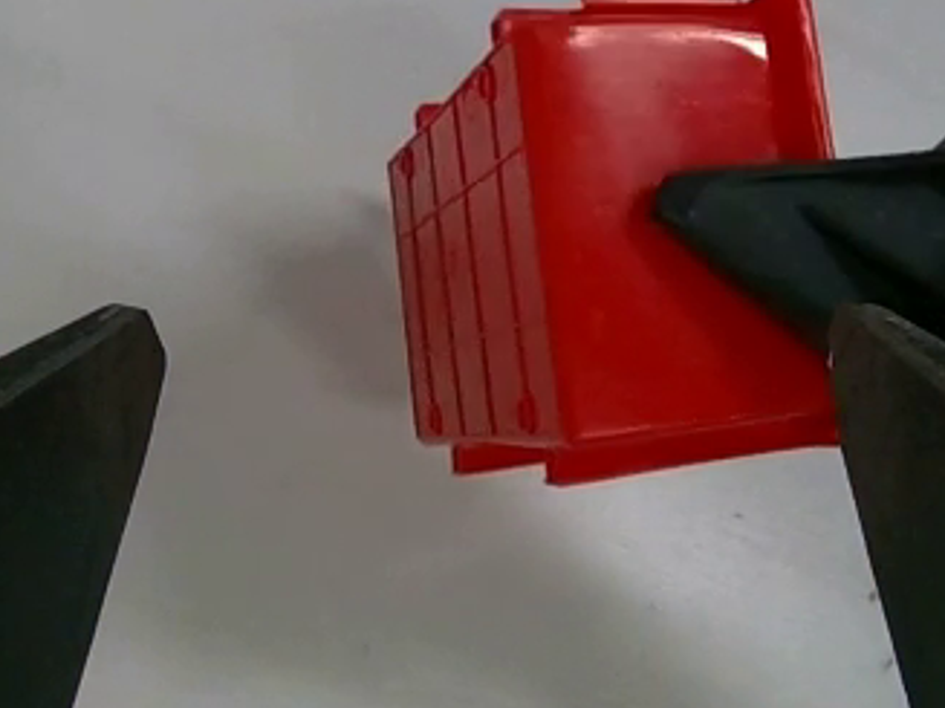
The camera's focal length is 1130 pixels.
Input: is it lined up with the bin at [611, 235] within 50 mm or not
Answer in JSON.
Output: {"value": false}
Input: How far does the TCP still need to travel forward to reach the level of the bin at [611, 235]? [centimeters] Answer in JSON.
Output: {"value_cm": 7.8}
